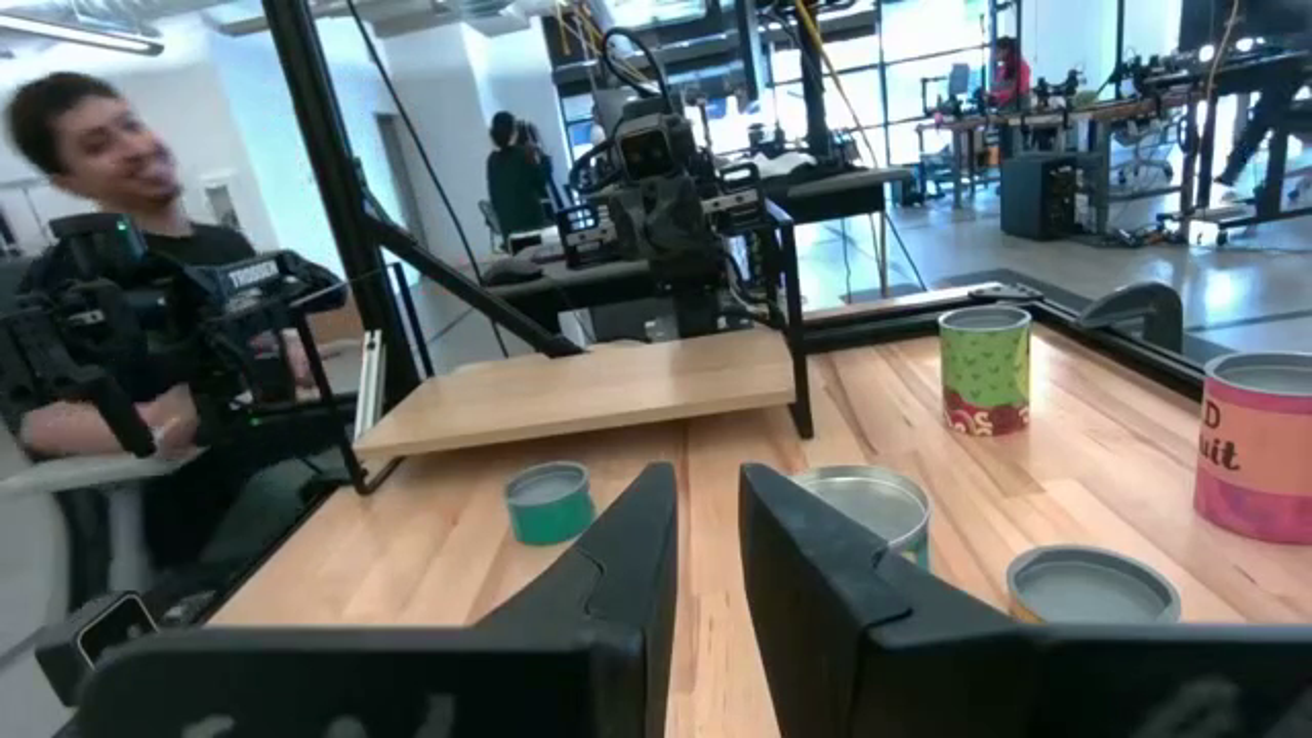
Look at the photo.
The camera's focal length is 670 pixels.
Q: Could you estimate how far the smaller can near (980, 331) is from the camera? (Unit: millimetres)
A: 490 mm.
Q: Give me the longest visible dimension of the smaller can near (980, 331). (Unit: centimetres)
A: 10.3 cm.
